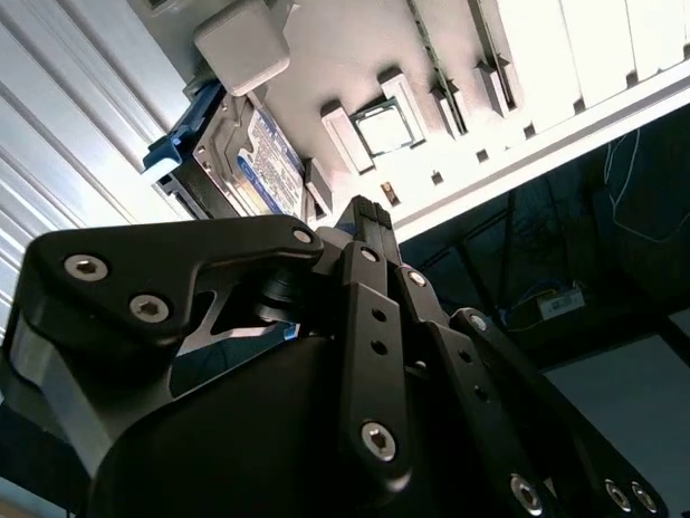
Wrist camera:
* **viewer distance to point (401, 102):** 31.4 cm
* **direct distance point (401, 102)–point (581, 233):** 133.1 cm
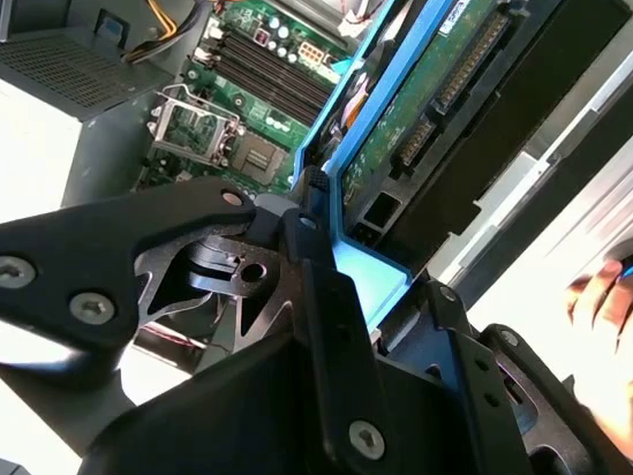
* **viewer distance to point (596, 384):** 47.1 cm
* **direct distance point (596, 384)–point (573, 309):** 9.5 cm
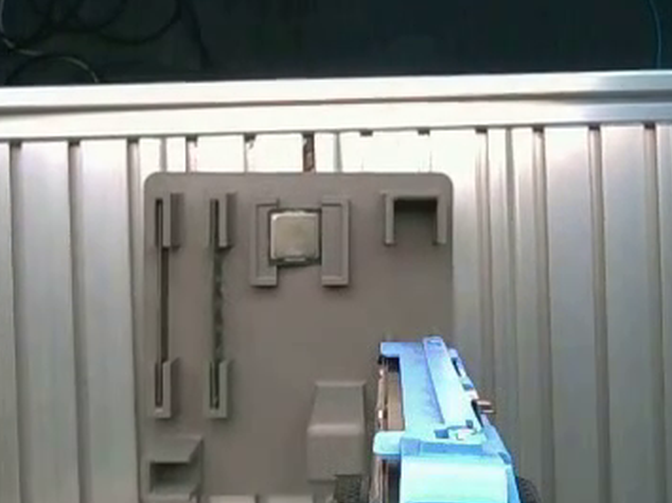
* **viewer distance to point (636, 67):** 132.7 cm
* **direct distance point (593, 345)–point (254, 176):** 26.1 cm
